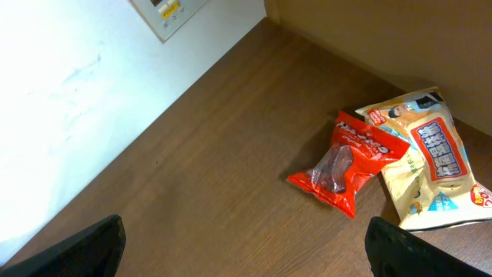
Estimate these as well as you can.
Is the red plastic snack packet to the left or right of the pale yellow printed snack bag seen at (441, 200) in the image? left
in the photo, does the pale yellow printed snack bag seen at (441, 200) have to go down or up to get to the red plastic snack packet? up
